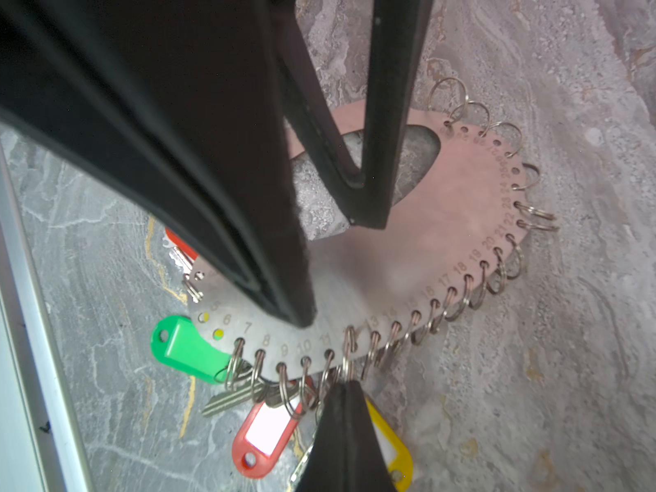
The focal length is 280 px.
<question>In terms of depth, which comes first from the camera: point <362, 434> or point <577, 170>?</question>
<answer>point <362, 434></answer>
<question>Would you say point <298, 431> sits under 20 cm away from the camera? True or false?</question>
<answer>true</answer>
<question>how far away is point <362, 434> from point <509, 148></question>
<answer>15 cm</answer>
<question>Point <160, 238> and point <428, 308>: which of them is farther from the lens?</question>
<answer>point <160, 238></answer>
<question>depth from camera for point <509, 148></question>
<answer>14 cm</answer>
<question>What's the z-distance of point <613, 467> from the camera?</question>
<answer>12 cm</answer>
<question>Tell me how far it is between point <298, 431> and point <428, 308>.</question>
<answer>8 cm</answer>
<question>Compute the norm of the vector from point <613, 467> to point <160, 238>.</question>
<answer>25 cm</answer>
